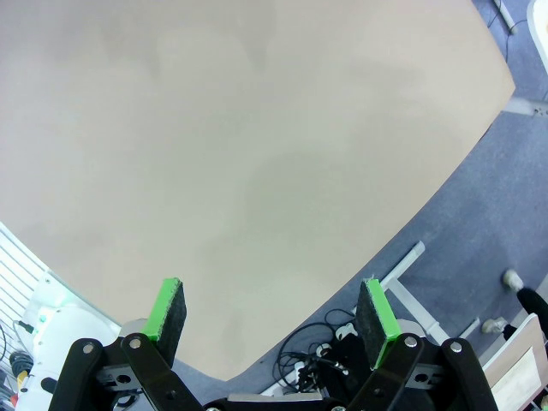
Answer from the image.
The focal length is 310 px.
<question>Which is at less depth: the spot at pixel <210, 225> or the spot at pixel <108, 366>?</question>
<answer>The spot at pixel <108, 366></answer>
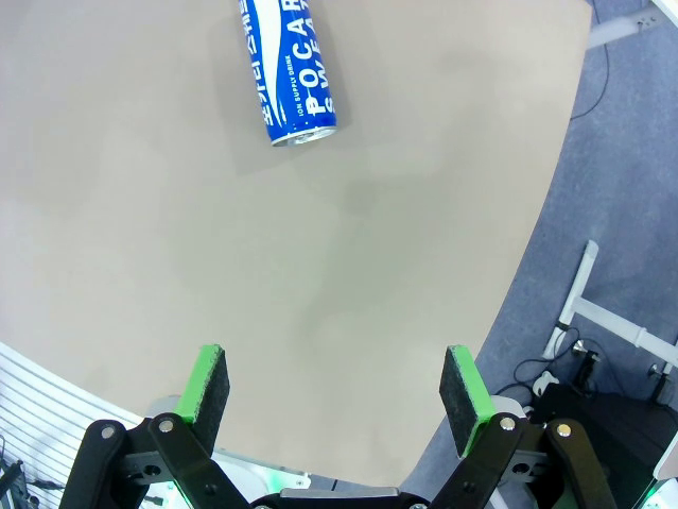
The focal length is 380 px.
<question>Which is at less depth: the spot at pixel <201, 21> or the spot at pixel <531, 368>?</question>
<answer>The spot at pixel <201, 21></answer>
